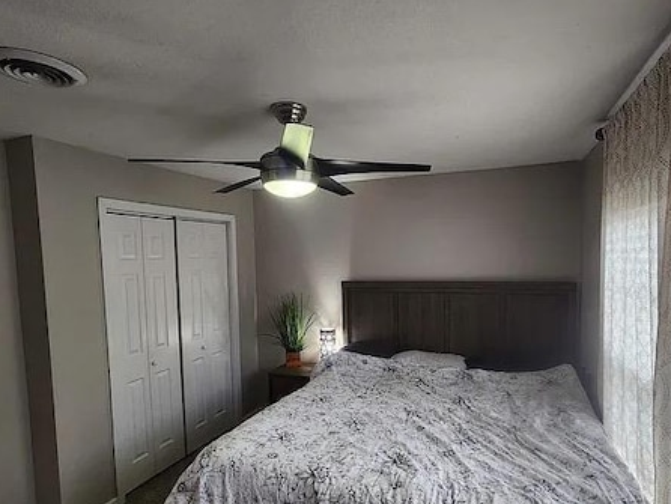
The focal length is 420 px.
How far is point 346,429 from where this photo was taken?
2.21m

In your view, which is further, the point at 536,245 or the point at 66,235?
the point at 536,245

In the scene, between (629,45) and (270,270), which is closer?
(629,45)

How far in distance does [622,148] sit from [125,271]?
3.14 m

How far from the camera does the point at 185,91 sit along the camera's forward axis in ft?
6.27

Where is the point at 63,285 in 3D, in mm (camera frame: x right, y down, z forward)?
(-1628, 214, 2736)

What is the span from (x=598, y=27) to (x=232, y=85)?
1.34 m

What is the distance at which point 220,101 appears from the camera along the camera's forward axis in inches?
79.2

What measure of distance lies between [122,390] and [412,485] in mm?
2324

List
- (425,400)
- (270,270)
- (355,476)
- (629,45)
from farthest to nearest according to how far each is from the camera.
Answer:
(270,270)
(425,400)
(355,476)
(629,45)

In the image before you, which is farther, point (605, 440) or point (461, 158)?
point (461, 158)

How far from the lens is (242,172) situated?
141 inches

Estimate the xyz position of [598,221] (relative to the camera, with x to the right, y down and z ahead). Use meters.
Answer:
(1.70, -0.19, 2.60)

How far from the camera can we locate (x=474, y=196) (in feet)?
11.7

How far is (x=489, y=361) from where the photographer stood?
3.21 m

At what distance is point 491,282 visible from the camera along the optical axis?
346cm

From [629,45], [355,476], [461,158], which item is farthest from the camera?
[461,158]

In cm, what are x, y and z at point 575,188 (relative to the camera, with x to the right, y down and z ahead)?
(189, -49, 321)

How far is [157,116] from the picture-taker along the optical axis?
2.25 meters

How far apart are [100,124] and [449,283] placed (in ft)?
8.71

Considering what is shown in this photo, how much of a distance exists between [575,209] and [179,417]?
3640mm

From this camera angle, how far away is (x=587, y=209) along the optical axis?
9.80ft

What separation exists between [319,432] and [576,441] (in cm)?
129
